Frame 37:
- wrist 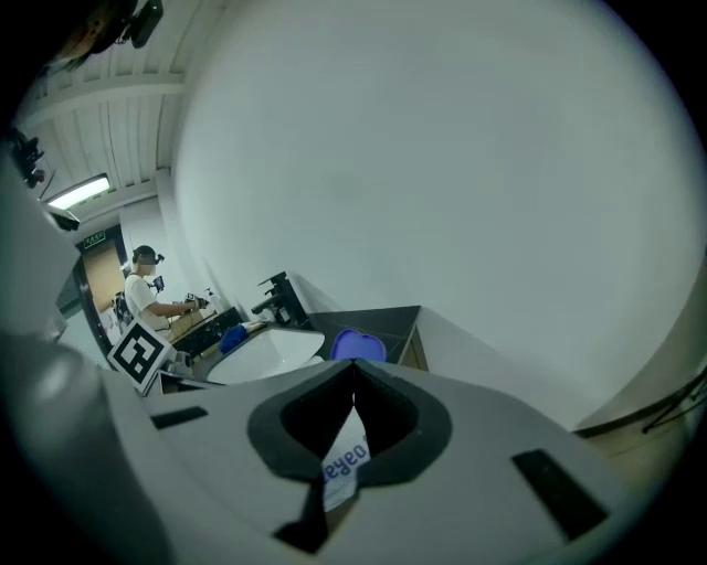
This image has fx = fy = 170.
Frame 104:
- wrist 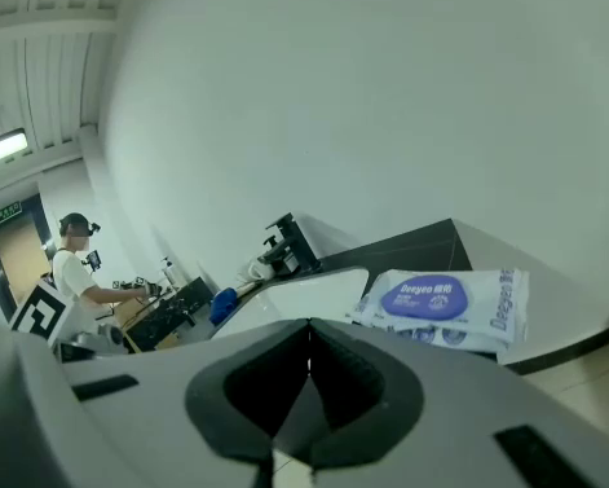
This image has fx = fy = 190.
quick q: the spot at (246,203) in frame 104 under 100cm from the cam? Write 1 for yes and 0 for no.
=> 1
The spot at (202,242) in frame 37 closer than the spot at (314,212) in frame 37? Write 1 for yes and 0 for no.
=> 0
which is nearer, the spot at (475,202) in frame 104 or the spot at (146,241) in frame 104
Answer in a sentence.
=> Comparing the spot at (475,202) in frame 104 and the spot at (146,241) in frame 104, the smaller distance from the camera belongs to the spot at (475,202) in frame 104.
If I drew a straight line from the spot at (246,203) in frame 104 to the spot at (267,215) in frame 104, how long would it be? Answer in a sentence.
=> The distance separating the spot at (246,203) in frame 104 and the spot at (267,215) in frame 104 is roughly 9.7cm.
